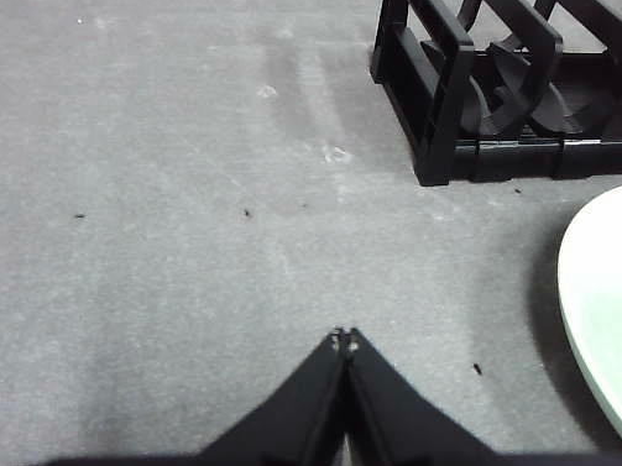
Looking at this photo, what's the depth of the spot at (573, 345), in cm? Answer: About 20 centimeters.
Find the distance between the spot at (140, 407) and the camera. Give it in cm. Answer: It's roughly 20 centimeters from the lens.
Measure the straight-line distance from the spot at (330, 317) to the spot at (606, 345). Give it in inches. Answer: Best guess: 4 inches.
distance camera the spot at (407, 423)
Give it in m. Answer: 0.09 meters, roughly.
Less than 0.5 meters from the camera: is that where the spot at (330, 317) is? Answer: yes
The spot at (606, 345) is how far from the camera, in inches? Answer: It's about 9 inches away.
